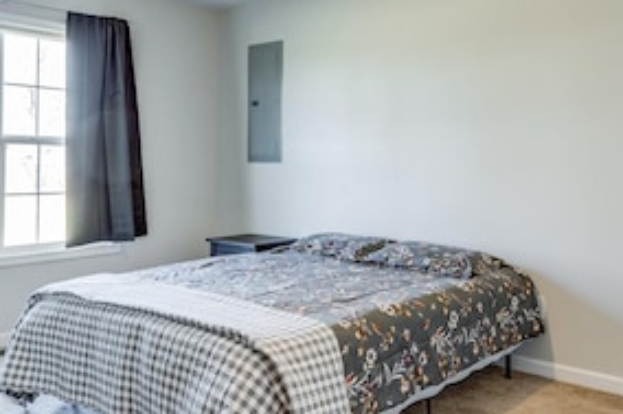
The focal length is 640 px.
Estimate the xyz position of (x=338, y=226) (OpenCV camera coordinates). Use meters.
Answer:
(0.20, 0.12, 4.57)

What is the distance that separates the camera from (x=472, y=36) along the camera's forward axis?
12.5ft

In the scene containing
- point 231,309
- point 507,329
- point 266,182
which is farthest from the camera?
point 266,182

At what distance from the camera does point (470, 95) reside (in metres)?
3.83

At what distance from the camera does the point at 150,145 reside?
4852 millimetres

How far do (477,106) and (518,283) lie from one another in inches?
42.2

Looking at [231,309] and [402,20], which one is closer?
[231,309]

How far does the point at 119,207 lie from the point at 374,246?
6.21ft

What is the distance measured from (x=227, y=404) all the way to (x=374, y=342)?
0.68 m

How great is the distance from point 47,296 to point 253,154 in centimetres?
238

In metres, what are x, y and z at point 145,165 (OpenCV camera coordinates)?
(-1.25, -0.33, 4.82)

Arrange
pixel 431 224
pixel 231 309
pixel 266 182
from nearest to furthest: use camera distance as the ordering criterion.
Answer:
pixel 231 309
pixel 431 224
pixel 266 182

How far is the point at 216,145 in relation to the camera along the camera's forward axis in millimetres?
5354

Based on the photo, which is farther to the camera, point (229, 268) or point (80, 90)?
point (80, 90)

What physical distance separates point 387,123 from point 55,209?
7.70 feet

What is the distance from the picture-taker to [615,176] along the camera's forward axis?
3322 millimetres

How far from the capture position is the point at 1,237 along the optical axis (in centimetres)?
416

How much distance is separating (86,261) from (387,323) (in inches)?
105

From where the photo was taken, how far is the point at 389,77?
4.21m

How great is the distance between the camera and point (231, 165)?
5.30 metres

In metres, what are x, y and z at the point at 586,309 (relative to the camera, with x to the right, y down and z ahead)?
(1.47, 0.54, 3.48)

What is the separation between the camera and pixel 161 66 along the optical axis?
487 cm

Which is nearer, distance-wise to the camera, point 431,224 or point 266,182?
point 431,224
